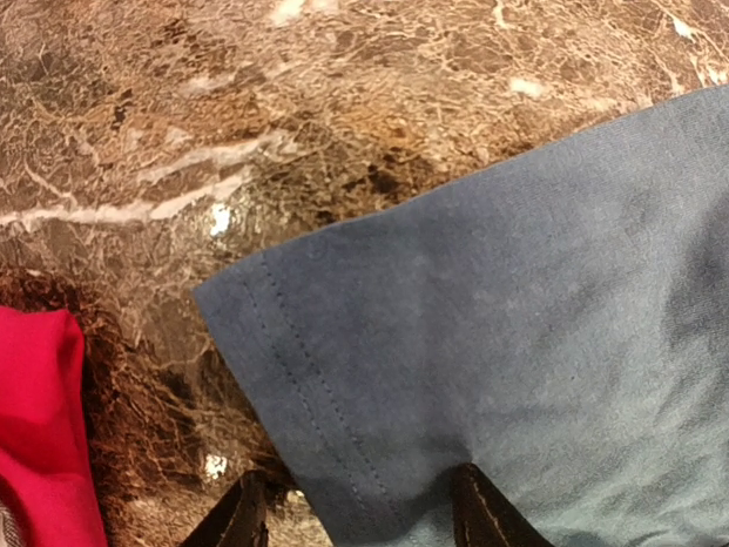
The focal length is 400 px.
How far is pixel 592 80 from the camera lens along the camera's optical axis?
88 mm

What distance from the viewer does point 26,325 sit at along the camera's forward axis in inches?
2.89

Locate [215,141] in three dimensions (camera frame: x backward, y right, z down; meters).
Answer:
(-0.087, -0.035, -0.031)

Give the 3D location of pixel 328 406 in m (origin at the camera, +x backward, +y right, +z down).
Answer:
(-0.088, -0.008, 0.030)

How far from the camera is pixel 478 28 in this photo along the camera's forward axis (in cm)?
8.6

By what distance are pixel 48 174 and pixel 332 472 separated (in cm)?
11.1

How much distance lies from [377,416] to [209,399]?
0.042 metres

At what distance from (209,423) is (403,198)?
7.3 centimetres

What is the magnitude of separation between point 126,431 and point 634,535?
16.6cm

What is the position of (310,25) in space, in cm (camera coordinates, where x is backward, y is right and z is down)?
(-8.5, -1.3, -6.1)

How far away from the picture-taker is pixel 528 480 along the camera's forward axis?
3.53 inches

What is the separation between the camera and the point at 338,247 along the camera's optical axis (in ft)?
0.281

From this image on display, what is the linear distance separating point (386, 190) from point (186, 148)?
49 millimetres

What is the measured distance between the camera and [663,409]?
8.8 centimetres

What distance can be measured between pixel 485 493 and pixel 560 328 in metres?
0.042

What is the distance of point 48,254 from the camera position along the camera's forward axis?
88mm

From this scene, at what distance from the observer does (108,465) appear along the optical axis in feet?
0.306

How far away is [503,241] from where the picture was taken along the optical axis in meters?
0.086
